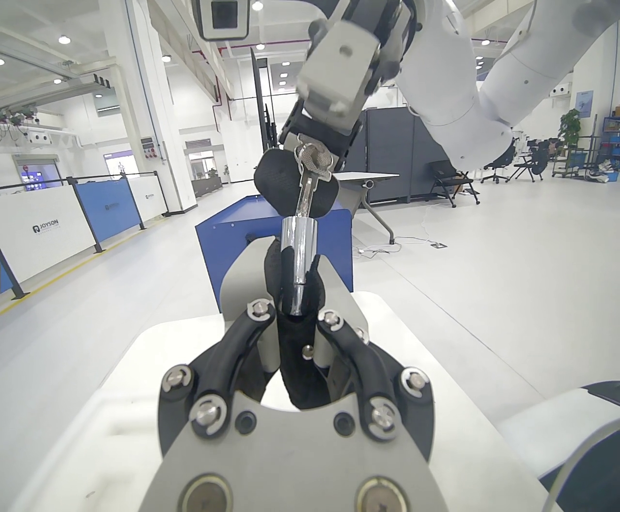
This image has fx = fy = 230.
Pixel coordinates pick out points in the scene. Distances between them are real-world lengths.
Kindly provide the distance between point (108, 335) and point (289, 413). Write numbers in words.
two hundred fourteen centimetres

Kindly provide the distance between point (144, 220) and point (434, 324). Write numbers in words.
five hundred sixty-two centimetres

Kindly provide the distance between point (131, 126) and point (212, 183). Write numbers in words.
two hundred seventy-two centimetres

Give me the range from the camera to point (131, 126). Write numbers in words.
four hundred fifty-nine centimetres

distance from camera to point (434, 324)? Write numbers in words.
one hundred thirty-eight centimetres

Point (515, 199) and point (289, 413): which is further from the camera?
point (515, 199)

